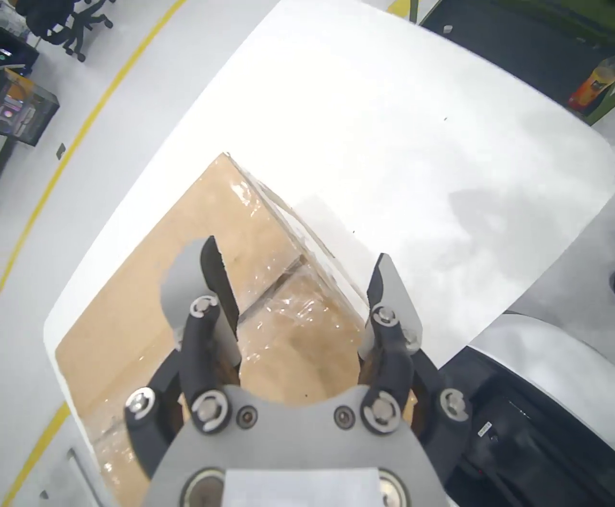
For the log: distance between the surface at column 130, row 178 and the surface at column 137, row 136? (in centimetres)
Best guess: 28.9 centimetres.

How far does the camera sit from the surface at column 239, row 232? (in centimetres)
Roughly 17.6 centimetres.

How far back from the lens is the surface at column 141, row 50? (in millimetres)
That's 1517 millimetres.

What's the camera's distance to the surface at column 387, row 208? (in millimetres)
Roughly 309 millimetres from the viewpoint.

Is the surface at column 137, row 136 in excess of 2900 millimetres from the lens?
No.

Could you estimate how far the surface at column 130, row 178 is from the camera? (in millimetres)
1389 millimetres or so.

